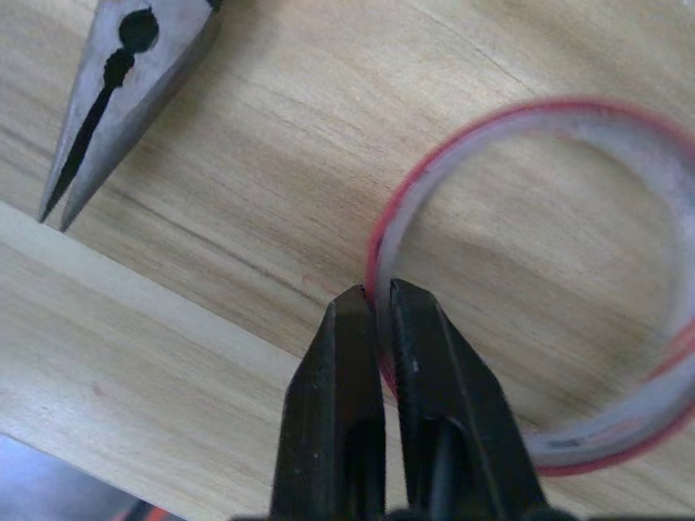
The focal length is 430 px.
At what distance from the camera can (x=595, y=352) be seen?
113 mm

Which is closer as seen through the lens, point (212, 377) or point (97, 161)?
point (97, 161)

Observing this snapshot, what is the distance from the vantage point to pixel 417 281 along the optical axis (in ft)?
0.357

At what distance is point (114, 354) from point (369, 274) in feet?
0.243

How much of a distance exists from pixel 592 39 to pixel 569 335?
0.238 feet

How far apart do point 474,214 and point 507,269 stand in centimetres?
1.7

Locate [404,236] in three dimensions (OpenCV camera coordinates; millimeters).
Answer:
(15, -6, 105)

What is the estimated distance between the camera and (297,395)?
0.222 ft

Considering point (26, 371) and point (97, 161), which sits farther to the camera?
point (26, 371)

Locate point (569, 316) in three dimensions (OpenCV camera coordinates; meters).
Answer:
(0.060, 0.015, 0.111)

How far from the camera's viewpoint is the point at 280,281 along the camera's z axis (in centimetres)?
10.9

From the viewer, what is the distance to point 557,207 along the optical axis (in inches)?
4.15

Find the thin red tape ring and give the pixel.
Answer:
[564,282]

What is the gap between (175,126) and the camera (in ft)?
0.330

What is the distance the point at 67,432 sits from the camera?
12.2cm

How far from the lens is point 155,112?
94mm

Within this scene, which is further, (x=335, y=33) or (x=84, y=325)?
(x=84, y=325)
